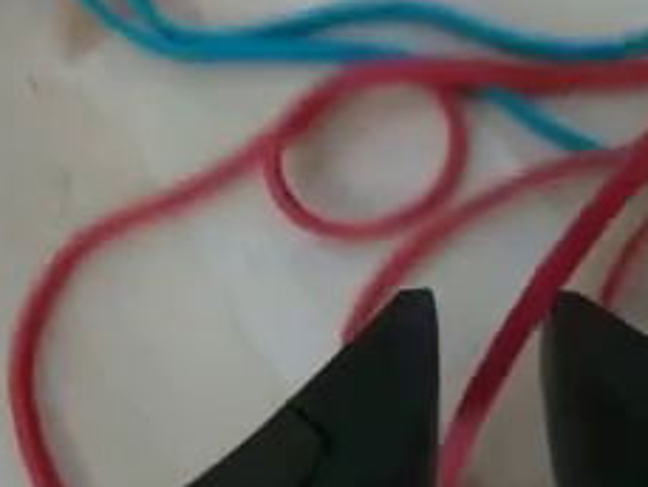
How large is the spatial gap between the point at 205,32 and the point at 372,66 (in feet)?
0.087

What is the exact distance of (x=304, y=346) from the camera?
0.409 ft

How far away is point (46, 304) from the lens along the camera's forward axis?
13.7 cm

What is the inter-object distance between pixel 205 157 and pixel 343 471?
7.6 cm

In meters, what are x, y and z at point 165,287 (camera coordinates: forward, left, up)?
(0.132, 0.022, -0.006)

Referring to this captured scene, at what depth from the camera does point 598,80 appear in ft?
0.380

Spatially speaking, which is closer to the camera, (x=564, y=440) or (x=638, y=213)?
(x=564, y=440)

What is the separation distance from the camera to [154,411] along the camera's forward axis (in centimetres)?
13.0

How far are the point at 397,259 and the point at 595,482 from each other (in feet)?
0.151

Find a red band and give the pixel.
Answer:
(584, 230)

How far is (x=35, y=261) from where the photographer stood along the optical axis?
13.9 centimetres

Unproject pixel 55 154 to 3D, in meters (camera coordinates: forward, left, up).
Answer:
(0.141, 0.040, 0.014)

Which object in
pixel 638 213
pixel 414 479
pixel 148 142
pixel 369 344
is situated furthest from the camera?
pixel 148 142

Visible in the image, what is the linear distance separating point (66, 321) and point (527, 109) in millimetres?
72

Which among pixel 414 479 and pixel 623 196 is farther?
pixel 623 196

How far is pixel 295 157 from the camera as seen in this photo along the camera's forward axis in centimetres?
12.8

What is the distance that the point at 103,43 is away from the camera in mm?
141

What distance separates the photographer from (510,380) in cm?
11.5
